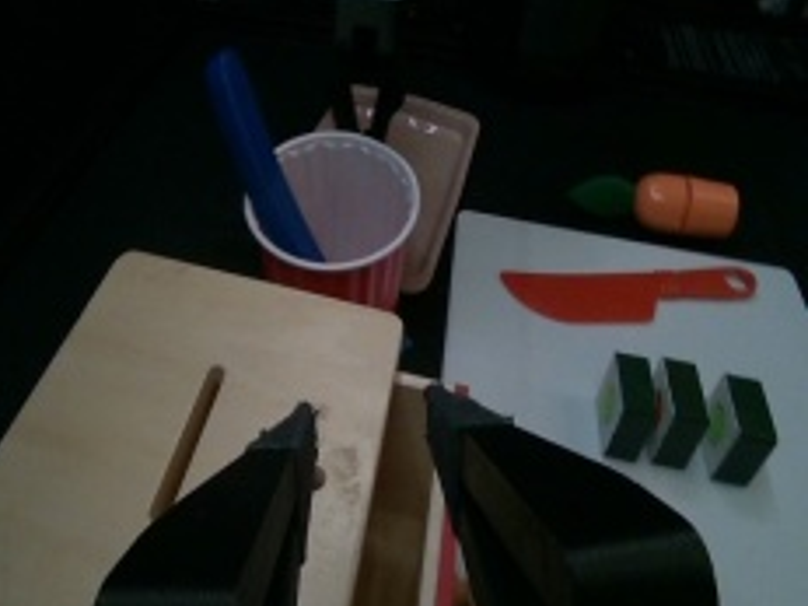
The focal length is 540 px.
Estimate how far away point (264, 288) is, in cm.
25.6
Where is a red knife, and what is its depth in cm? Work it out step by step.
Location: (557, 295)
Opposite edges: (516, 296), (754, 292)
Size in pixels = √((754 − 516)² + (296 − 292)²) = 238 px
Real size ≈ 18.2 cm
Distance from the camera = focal length × real size / size in pixels = 540 × 18.2 / 238 = 41.3 cm
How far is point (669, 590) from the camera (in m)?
0.07
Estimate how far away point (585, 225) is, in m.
0.45
